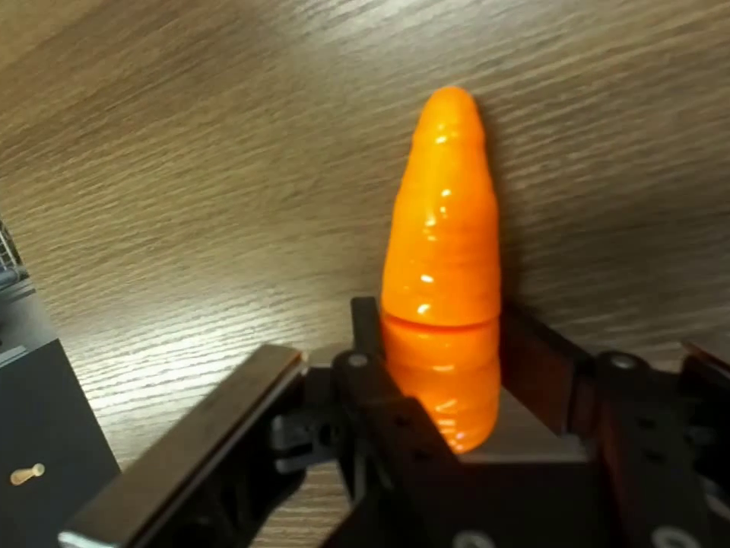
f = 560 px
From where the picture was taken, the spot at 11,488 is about 72.2 cm away.
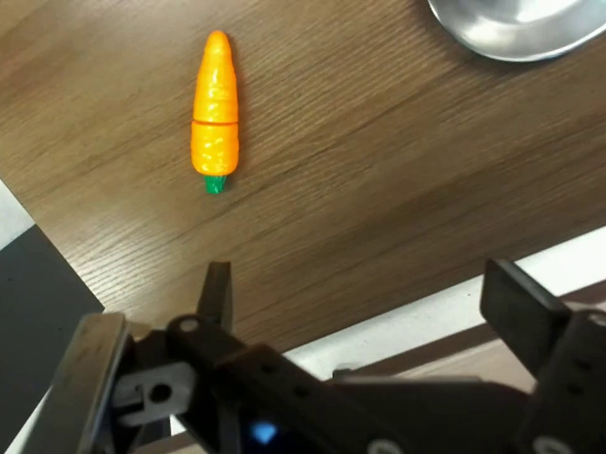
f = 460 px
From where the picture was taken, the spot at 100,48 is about 33.1 cm away.
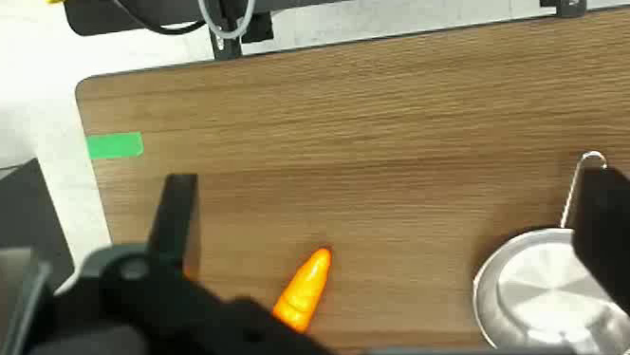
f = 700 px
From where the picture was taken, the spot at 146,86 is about 64.2 cm away.
